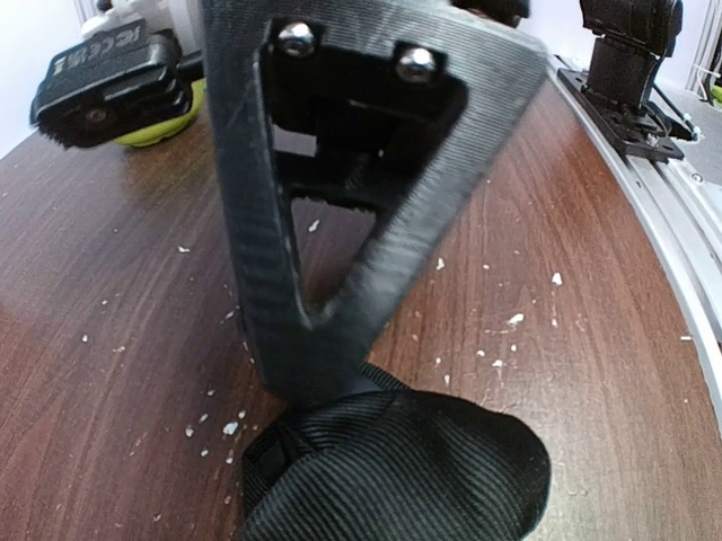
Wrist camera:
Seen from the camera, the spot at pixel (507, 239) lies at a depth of 17.3 centimeters.
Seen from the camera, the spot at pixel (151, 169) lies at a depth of 23.9 centimeters.
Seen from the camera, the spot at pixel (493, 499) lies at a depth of 5.5 centimeters.
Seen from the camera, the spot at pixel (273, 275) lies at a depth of 6.2 centimeters.
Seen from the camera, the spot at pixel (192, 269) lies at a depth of 16.7 centimeters.
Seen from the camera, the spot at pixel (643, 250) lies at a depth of 16.5 centimeters.
